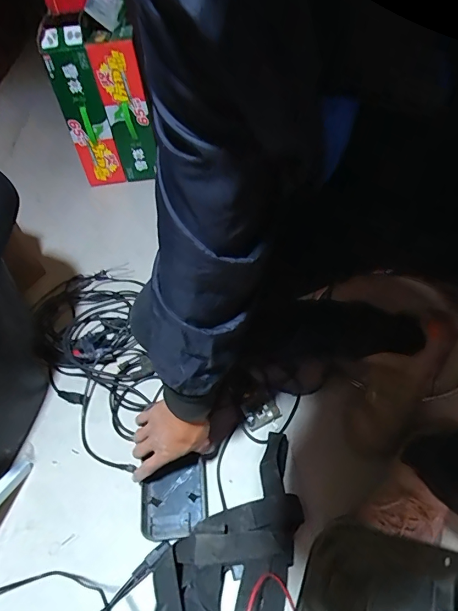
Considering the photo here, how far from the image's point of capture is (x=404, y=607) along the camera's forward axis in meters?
0.21

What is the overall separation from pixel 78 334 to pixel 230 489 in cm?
46.6

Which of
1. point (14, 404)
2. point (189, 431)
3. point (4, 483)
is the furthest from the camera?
point (14, 404)

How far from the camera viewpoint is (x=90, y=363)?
83.4 centimetres

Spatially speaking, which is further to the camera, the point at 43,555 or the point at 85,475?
the point at 85,475

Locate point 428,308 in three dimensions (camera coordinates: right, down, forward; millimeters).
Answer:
(343, 5, 688)

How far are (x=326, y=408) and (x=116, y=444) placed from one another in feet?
1.27

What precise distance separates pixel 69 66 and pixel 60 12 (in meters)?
0.21

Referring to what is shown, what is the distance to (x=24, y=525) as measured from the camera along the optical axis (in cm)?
65.1

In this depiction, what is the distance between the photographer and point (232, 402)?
2.406ft

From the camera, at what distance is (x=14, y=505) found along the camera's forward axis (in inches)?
26.20

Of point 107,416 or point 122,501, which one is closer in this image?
point 122,501

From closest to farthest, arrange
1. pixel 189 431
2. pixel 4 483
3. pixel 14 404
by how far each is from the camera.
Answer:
1. pixel 189 431
2. pixel 4 483
3. pixel 14 404

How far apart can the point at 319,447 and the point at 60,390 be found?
51.8 cm

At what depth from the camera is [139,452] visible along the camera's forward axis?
2.115 ft

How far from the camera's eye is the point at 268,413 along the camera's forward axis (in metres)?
0.72

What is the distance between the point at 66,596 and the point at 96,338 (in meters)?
0.45

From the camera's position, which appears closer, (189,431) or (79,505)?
(189,431)

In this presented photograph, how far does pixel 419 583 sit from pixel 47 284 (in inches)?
40.78

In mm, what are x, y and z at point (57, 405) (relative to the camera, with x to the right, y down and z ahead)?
(-338, 197, 786)

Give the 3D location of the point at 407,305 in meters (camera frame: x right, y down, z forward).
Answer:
(0.313, 0.000, 0.700)

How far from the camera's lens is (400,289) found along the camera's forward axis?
2.316 ft

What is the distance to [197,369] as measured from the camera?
0.46m
